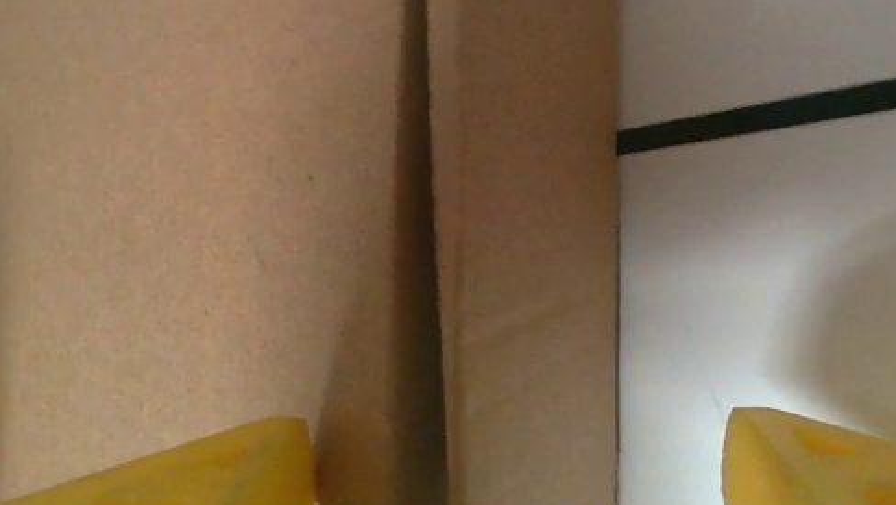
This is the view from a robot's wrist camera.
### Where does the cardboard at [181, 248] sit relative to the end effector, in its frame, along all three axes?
left: 5.5cm, then up: 0.9cm, then forward: 3.4cm

